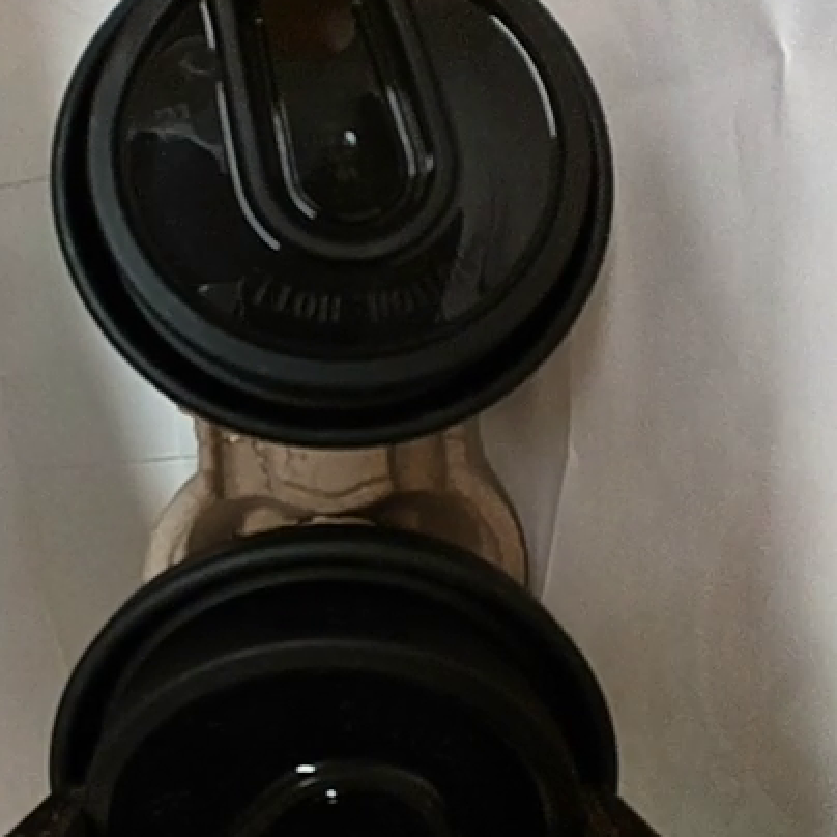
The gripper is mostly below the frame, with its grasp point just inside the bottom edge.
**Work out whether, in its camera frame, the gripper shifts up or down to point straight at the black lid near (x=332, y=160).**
up

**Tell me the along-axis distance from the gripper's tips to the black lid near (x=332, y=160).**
1.3 in

